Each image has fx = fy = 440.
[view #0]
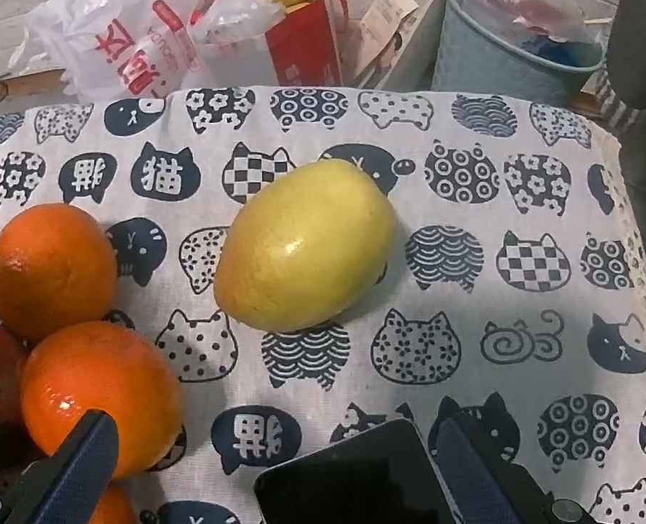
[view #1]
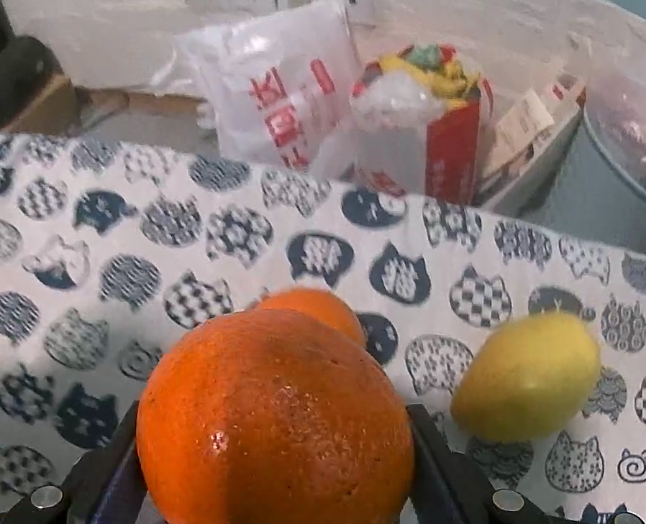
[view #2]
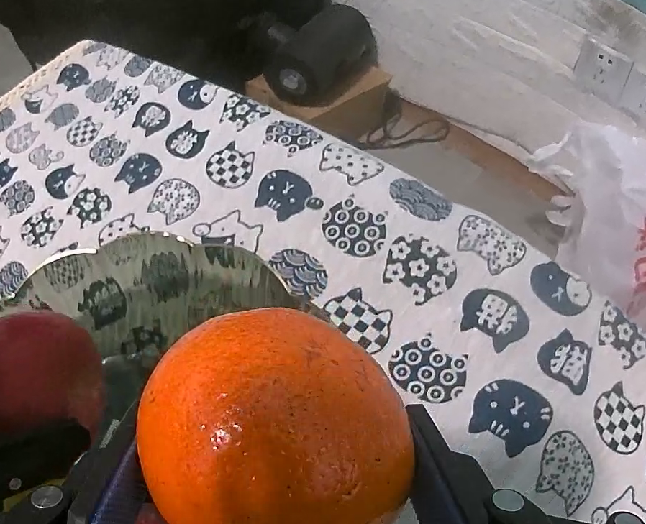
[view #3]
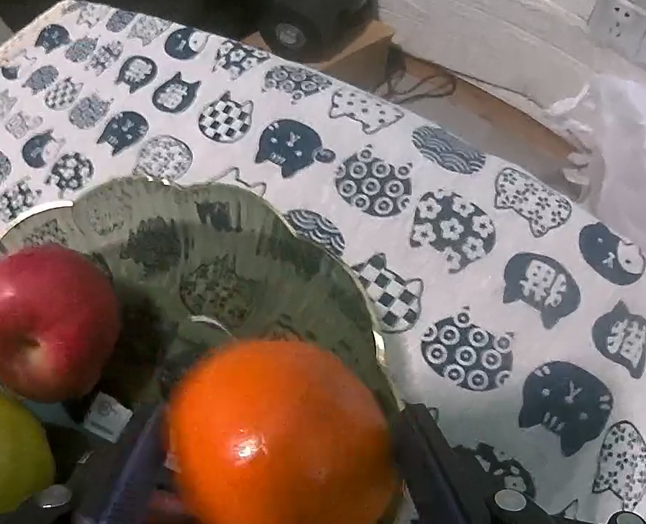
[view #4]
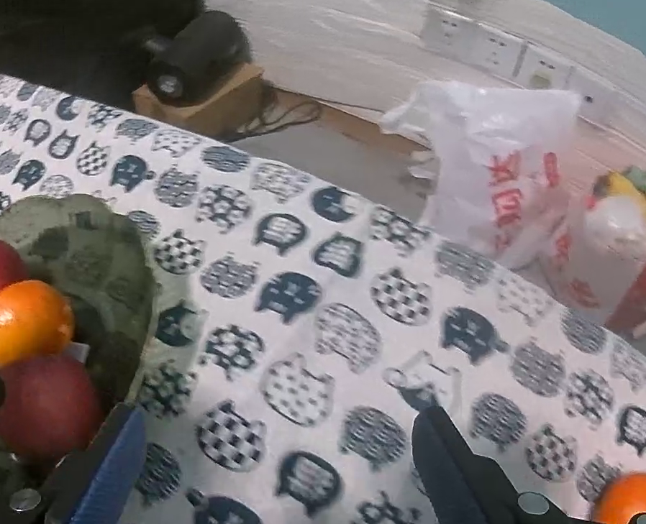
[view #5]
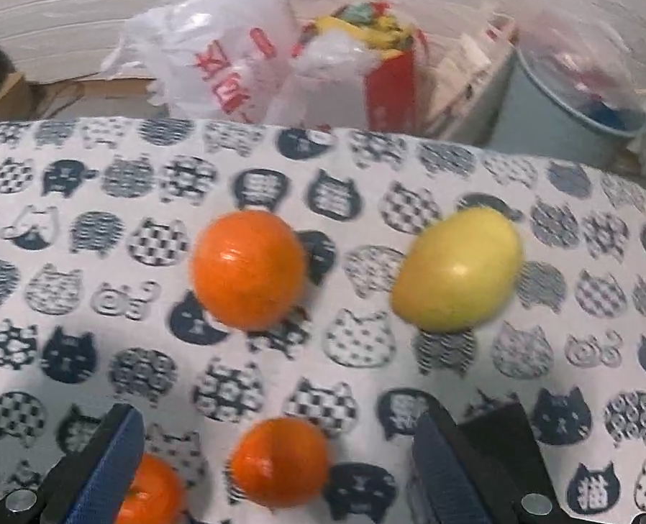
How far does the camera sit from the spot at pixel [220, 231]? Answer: 8.9 in
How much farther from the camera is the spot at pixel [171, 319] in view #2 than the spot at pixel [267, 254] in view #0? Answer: 3.8 in
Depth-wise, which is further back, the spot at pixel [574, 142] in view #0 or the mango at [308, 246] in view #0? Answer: the spot at pixel [574, 142] in view #0
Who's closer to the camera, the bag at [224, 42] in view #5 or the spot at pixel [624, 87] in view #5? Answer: the spot at pixel [624, 87] in view #5
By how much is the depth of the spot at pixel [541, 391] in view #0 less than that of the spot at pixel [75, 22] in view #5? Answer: 21.5 in
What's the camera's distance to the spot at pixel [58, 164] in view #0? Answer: 8.9 in
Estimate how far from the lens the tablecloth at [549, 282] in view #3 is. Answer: 7.4 in
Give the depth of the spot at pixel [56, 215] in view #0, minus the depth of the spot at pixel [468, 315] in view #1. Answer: -3.3 in
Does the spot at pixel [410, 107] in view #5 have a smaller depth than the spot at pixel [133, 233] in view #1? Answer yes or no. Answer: no
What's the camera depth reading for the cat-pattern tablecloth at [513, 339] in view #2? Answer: 8.6 in
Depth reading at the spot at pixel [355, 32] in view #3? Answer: 28.5 in
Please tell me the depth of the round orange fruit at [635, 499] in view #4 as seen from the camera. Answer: 7.4 in
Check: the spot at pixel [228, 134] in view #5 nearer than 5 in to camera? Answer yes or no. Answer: no
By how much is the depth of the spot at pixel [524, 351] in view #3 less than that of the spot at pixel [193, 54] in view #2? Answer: 19.2 in
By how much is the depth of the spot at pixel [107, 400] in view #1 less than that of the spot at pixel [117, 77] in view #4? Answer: 21.7 in
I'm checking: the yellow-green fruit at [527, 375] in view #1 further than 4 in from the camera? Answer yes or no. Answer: yes
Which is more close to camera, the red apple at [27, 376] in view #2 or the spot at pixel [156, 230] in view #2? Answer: the red apple at [27, 376] in view #2
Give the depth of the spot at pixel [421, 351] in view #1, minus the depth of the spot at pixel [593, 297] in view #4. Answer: -13.5 in
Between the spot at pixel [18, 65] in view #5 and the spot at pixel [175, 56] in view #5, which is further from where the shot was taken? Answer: the spot at pixel [18, 65] in view #5
